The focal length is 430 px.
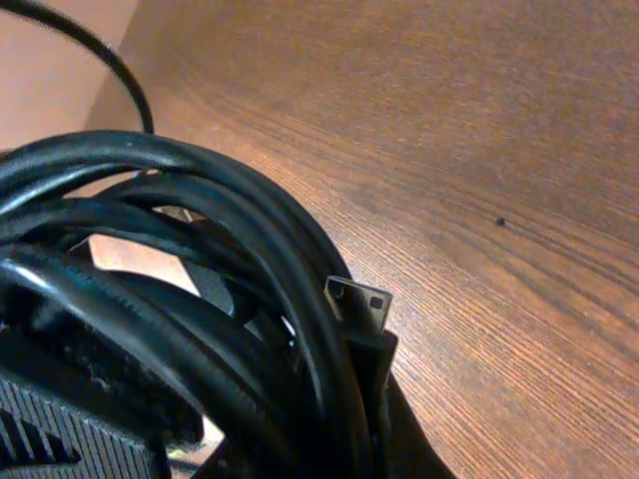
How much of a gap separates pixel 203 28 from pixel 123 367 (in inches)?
20.83

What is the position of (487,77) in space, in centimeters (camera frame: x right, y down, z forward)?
(9.5, -9.1, 23.9)

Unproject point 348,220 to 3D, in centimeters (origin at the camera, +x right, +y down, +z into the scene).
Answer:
(1.9, -1.3, 28.6)

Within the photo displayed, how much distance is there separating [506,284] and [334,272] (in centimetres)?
14.6

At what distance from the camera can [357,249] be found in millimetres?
275

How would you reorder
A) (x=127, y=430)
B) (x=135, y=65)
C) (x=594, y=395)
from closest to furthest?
(x=127, y=430) → (x=594, y=395) → (x=135, y=65)

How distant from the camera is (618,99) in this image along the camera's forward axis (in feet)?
0.626

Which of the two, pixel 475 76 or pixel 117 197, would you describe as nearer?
pixel 117 197

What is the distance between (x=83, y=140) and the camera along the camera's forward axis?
0.083 meters

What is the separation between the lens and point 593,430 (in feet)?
0.556

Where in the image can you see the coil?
(161,253)

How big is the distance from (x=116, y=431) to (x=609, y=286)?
188mm

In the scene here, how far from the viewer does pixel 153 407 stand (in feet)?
0.257

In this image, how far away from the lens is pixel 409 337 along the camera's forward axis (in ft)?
0.773

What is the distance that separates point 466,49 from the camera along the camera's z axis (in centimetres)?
25.3

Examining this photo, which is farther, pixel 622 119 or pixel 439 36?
pixel 439 36

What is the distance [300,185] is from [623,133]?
0.206m

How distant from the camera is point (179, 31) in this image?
1.871ft
